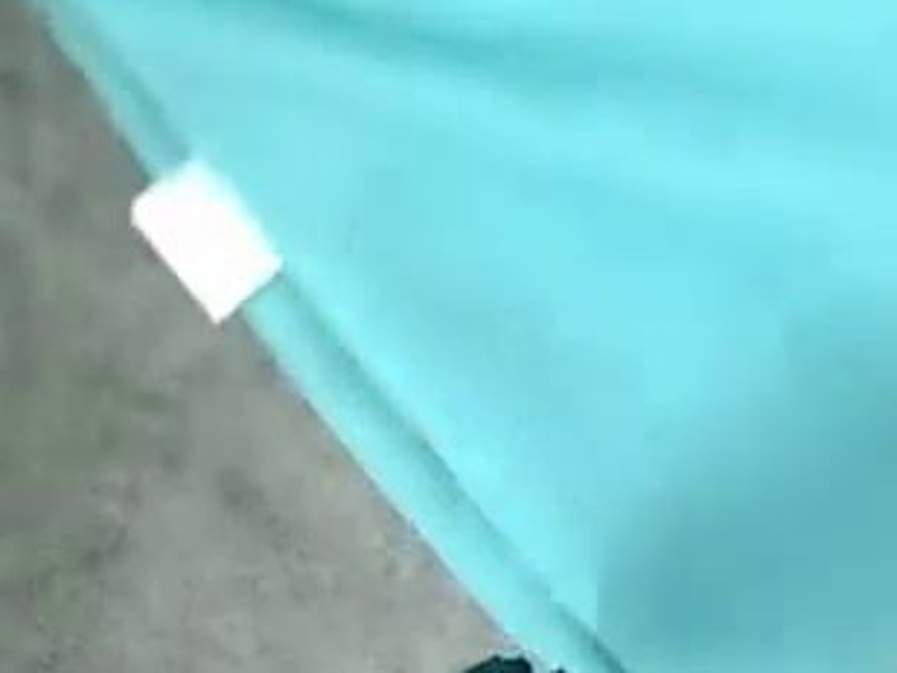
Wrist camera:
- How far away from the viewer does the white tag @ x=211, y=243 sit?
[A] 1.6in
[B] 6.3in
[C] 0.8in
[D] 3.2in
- B
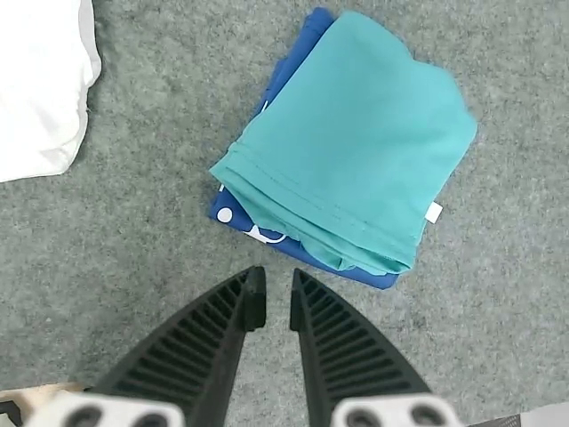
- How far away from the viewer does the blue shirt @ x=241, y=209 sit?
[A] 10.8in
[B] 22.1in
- A
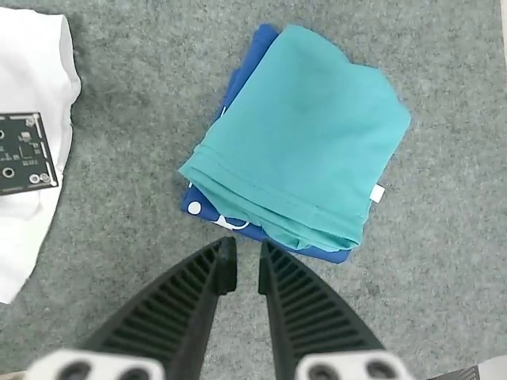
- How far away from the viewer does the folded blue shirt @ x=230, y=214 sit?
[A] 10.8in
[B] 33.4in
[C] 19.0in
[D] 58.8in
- A
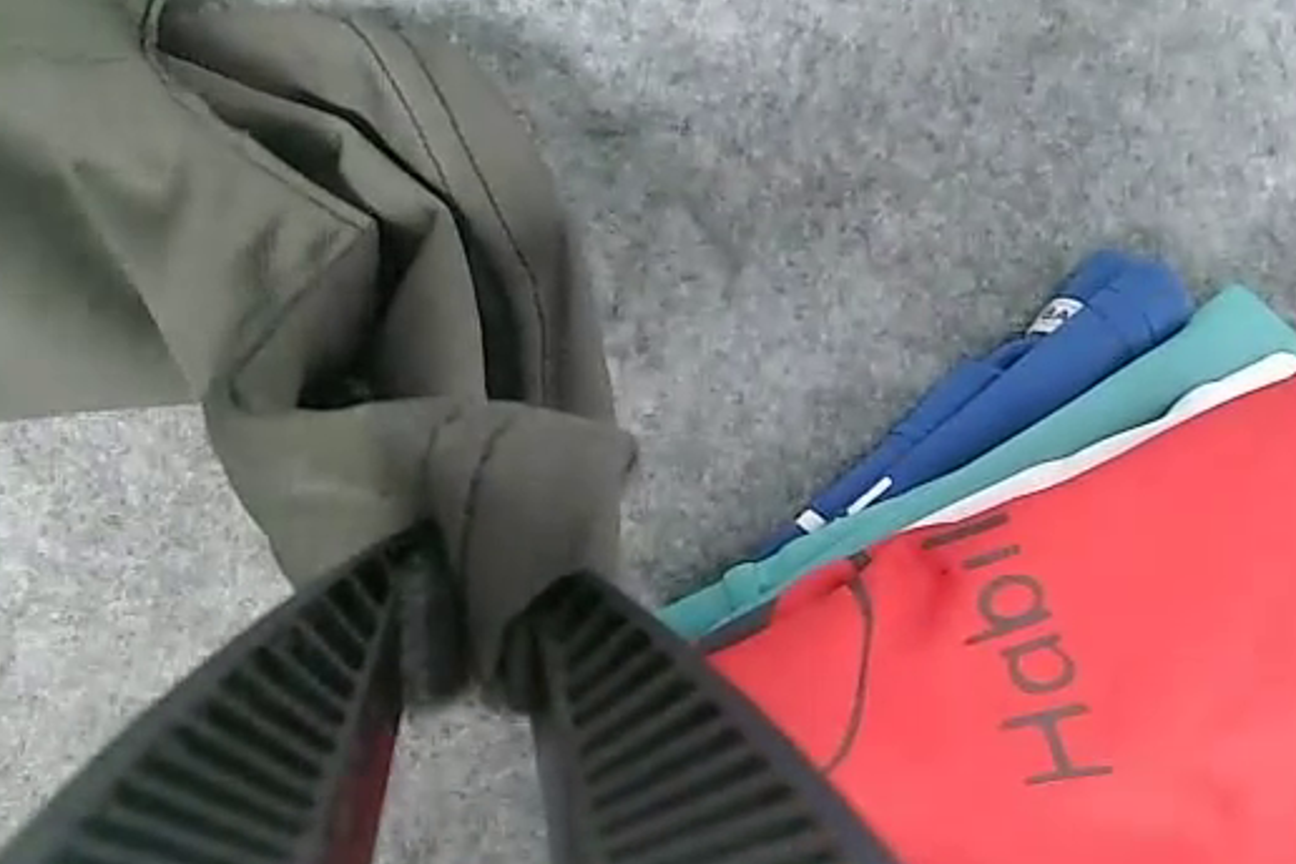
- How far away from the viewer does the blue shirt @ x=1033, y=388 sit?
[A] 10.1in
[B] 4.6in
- A
